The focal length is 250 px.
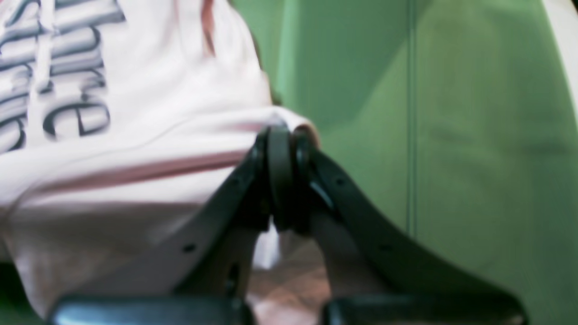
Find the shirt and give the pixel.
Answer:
(136,136)

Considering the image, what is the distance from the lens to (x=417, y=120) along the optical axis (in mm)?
233

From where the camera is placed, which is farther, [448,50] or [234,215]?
[448,50]

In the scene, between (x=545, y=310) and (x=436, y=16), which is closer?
(x=545, y=310)

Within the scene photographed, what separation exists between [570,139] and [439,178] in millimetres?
144

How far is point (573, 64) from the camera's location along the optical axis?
0.255 m

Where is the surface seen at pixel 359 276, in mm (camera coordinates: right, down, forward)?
(17, 28, 61)

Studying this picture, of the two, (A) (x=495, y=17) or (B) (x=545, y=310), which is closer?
(B) (x=545, y=310)

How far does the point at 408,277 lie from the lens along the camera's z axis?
5.0cm

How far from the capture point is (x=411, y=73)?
24.4 cm

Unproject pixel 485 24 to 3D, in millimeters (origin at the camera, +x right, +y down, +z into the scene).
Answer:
(209, -148, 261)

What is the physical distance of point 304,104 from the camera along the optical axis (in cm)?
23.0

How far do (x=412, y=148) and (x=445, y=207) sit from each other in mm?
58

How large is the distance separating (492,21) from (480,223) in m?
0.217

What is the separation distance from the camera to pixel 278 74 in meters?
0.236

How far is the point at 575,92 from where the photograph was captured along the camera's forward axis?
0.812 feet

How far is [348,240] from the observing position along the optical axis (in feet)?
0.211

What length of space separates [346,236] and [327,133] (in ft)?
0.545
